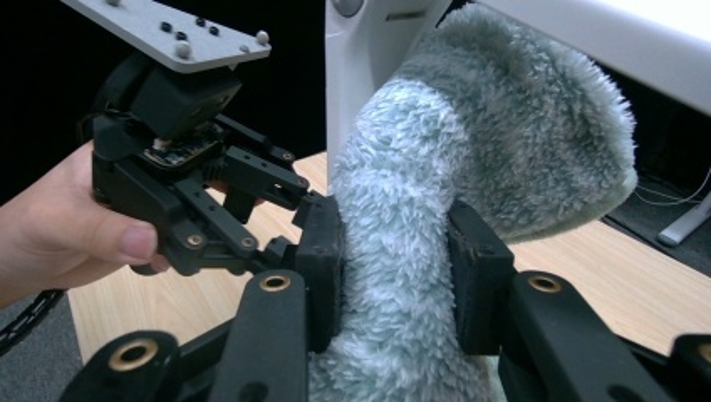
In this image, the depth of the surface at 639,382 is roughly 0.048 metres.
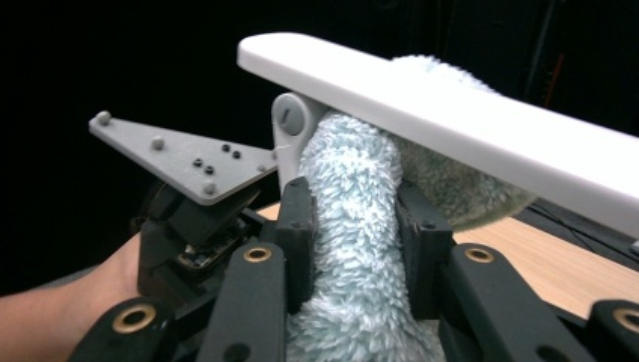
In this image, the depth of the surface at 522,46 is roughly 1.492 metres.
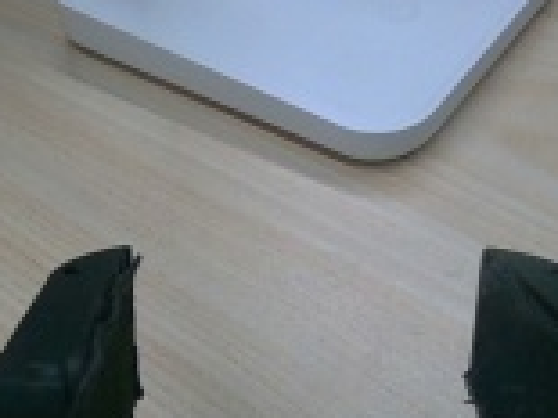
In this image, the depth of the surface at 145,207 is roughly 0.188 metres.
